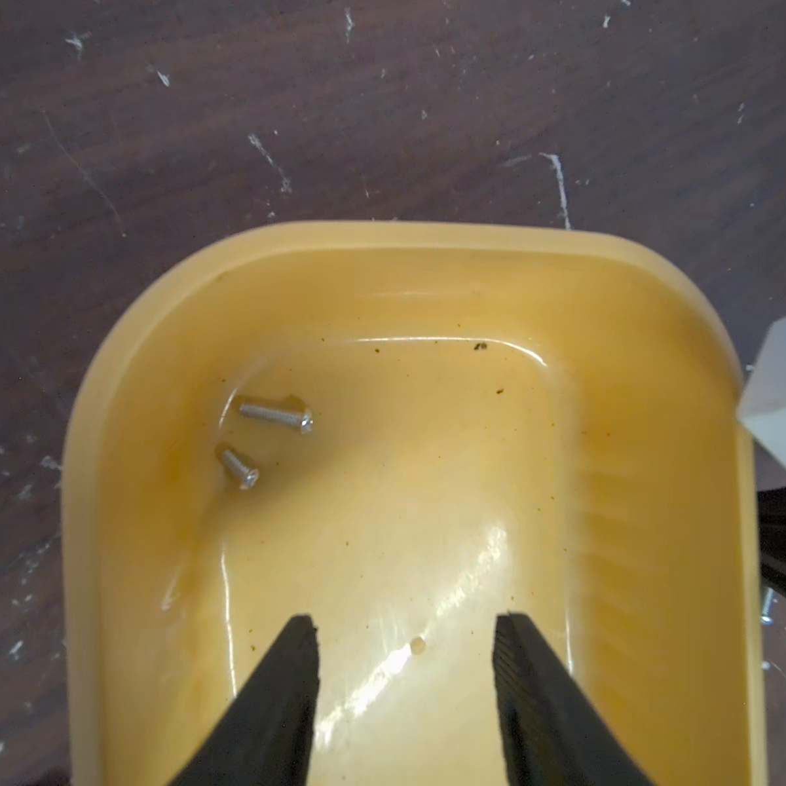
jaw alignment to the screw near column 293, row 416 (centimetres; use signs: + is left and up): 4, 1
